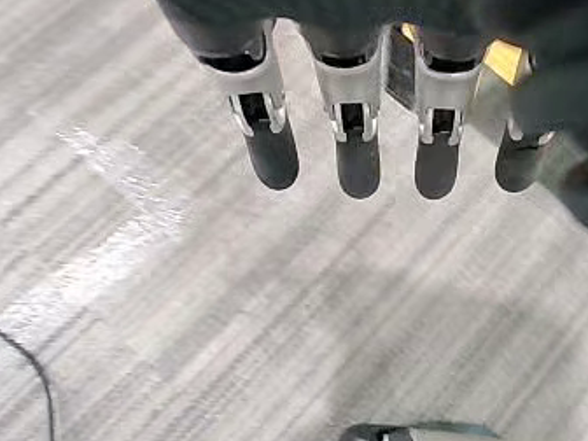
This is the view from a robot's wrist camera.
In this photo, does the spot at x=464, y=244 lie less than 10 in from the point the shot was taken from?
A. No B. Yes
A
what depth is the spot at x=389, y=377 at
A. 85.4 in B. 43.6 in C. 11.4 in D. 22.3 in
D
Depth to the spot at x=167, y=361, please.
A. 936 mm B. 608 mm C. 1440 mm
B
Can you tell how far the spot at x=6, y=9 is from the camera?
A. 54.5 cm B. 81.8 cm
B
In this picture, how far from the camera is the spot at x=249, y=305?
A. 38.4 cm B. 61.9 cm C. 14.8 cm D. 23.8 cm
B
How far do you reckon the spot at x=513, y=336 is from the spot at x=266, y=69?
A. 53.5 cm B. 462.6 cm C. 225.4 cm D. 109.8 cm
A
